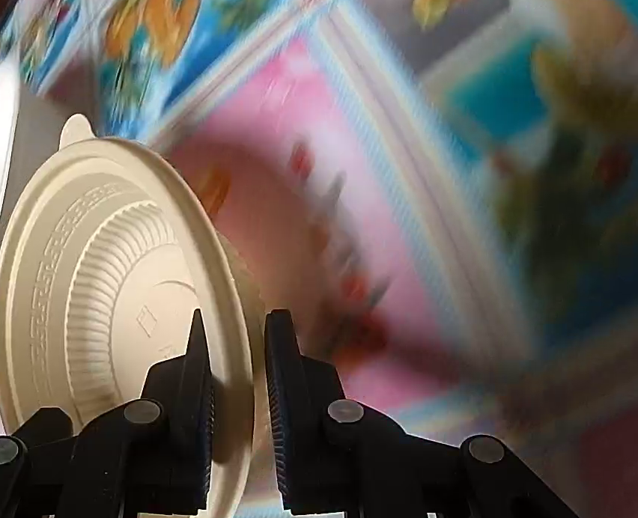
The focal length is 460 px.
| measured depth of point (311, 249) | 14.0 cm |
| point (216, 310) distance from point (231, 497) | 4.5 cm |
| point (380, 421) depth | 8.0 cm |
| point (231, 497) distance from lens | 9.6 cm |
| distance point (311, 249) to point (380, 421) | 7.0 cm |
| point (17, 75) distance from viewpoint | 18.0 cm |
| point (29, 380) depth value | 16.4 cm |
